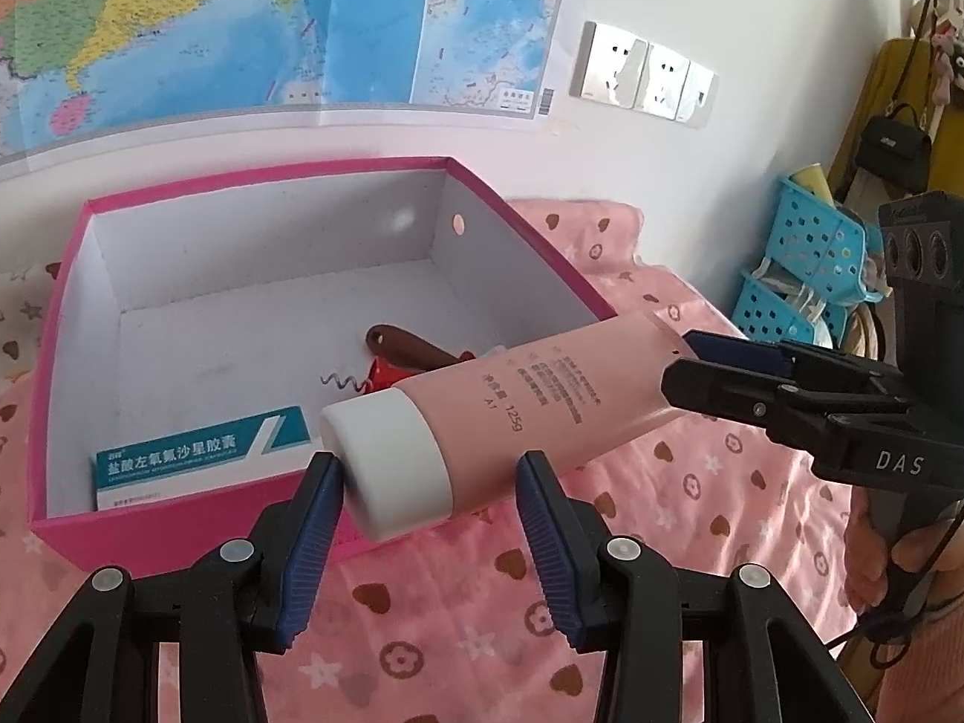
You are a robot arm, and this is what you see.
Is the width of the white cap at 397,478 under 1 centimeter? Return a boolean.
false
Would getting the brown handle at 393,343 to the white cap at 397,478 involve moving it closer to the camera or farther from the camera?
closer
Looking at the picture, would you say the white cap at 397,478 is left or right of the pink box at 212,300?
right
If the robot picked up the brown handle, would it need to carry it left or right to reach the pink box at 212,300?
left
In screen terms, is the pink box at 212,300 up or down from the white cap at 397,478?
up
